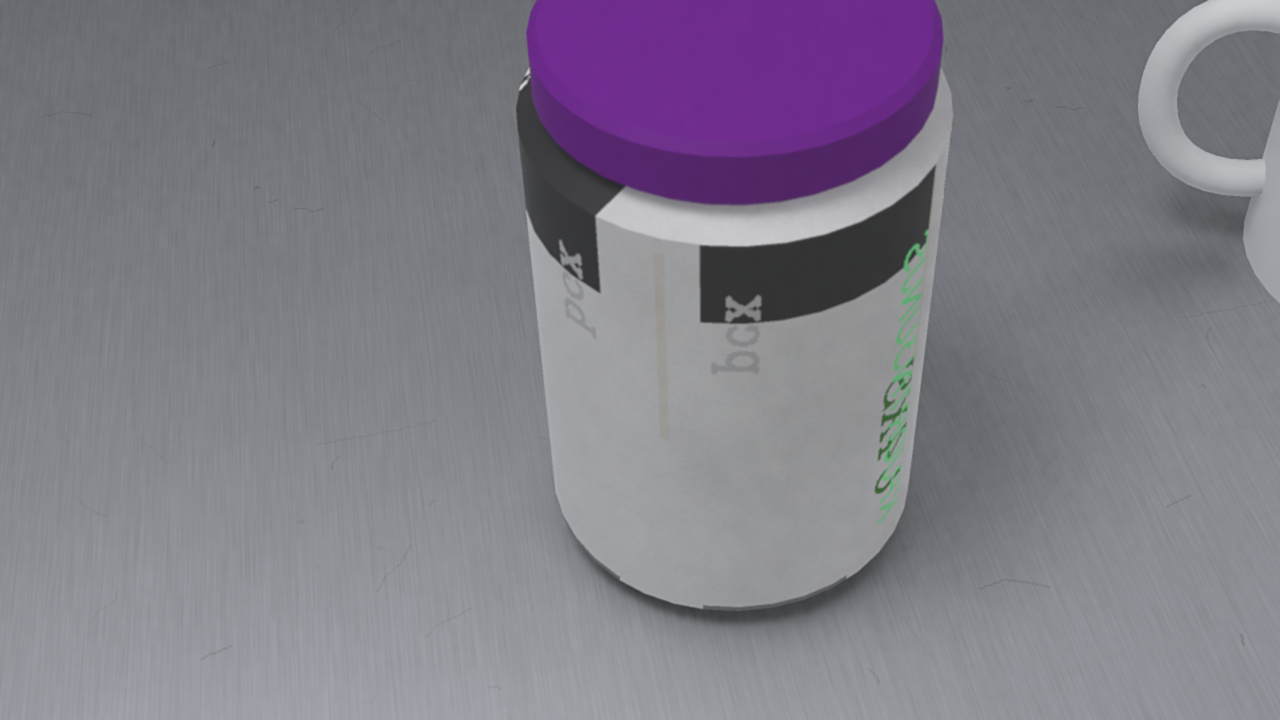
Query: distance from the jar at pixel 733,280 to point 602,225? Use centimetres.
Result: roughly 2.7 cm
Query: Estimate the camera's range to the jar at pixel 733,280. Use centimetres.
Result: roughly 32.3 cm
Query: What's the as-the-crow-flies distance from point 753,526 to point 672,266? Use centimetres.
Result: roughly 7.7 cm
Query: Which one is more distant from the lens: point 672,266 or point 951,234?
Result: point 951,234
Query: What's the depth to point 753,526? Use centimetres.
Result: roughly 37.5 cm
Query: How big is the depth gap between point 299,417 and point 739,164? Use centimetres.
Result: roughly 14.4 cm
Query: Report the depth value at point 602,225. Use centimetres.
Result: roughly 32.4 cm
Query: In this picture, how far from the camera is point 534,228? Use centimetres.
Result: roughly 35.0 cm
